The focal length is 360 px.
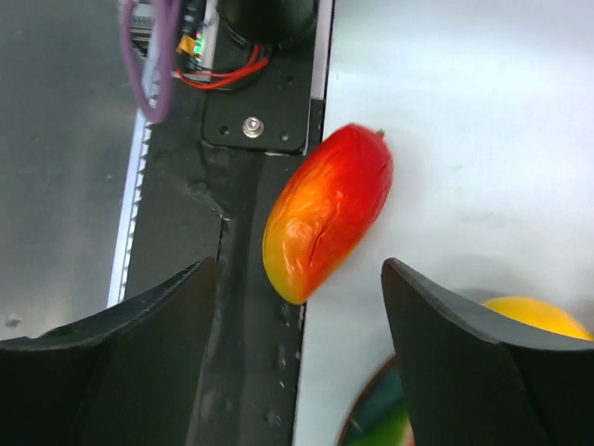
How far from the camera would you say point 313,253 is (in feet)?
0.651

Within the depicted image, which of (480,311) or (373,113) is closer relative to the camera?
(480,311)

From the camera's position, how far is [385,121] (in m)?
0.255

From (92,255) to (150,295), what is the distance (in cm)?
16.5

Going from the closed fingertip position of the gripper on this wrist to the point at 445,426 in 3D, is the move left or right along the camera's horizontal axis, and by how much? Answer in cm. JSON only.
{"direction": "right", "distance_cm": 3.6}

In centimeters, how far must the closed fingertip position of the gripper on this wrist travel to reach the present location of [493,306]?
10.0

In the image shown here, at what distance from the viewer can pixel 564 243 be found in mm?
245

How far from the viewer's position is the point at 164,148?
0.247m

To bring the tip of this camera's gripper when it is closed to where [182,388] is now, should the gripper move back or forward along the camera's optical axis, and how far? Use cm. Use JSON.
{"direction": "back", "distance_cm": 4.0}

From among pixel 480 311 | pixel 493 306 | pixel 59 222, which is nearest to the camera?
pixel 480 311

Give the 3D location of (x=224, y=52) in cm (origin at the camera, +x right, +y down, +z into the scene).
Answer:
(-5.4, -12.1, 25.3)

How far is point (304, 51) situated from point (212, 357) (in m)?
0.216

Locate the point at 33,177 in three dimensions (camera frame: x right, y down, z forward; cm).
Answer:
(-18.2, -3.2, 24.4)

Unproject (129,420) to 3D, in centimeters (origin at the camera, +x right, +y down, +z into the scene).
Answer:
(-3.7, 4.2, 7.8)

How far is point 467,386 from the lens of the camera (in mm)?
75

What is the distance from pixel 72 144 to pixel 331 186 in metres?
0.183

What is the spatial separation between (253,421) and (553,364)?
0.707 feet

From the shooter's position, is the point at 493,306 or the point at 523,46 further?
the point at 523,46

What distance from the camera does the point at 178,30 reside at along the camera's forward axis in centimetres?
25.8

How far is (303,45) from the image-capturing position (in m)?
0.255

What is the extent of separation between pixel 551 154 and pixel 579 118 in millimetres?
35

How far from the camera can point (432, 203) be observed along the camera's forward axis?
0.247m

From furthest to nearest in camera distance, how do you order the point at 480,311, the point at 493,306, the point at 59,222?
1. the point at 59,222
2. the point at 493,306
3. the point at 480,311

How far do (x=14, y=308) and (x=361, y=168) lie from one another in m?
0.238

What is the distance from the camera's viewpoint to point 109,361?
2.74 inches

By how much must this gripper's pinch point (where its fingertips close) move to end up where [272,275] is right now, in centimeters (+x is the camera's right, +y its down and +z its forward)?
(-1.5, 1.1, 5.5)
